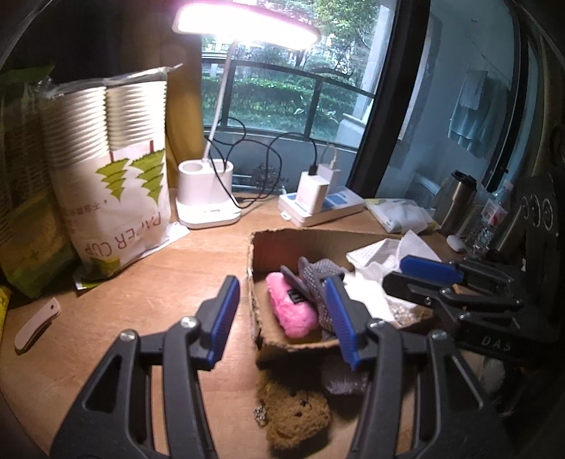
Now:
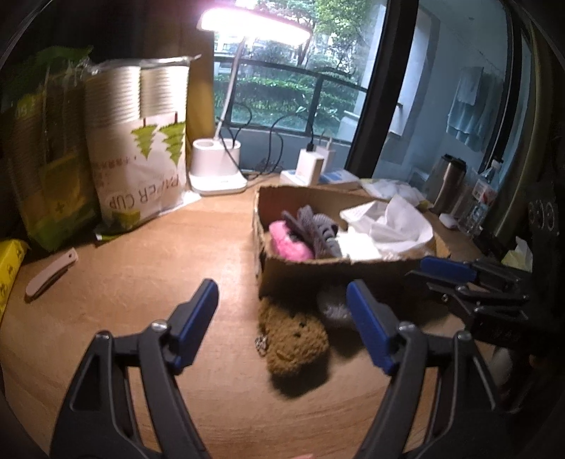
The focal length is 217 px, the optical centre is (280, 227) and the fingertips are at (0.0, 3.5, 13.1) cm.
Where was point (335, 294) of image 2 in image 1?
[341, 369]
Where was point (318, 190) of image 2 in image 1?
[323, 231]
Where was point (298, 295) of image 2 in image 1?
[300, 369]
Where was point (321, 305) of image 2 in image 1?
[325, 381]
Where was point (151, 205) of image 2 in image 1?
[132, 248]
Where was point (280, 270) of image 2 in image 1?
[280, 352]
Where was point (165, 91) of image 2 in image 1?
[137, 115]
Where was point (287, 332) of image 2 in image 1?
[288, 412]
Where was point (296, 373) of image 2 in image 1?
[297, 447]
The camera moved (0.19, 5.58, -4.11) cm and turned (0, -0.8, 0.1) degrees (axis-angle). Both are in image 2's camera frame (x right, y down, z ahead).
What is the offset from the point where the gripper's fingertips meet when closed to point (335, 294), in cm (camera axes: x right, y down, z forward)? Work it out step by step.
Match in image 1: (341, 369)
Lens distortion: too large to triangulate
Depth by eye ≈ 18.7 cm
Right of the camera ≈ 5.0 cm
Down from the camera ≈ 6.2 cm
From the fingertips = (right, down, depth) − fingertips = (5.0, 6.2, 18.7) − (0.0, 3.5, 13.1) = (5.0, 2.7, 5.6) cm
Between the fingers? no
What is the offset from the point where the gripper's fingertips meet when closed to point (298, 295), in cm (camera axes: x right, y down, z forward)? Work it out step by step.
Match in image 1: (300, 369)
Lens distortion: too large to triangulate
Depth by eye ≈ 19.6 cm
Right of the camera ≈ 1.7 cm
Down from the camera ≈ 6.4 cm
From the fingertips = (right, down, depth) − fingertips = (1.7, 6.4, 19.6) − (0.0, 3.5, 13.1) = (1.7, 2.9, 6.5) cm
Between the fingers? no
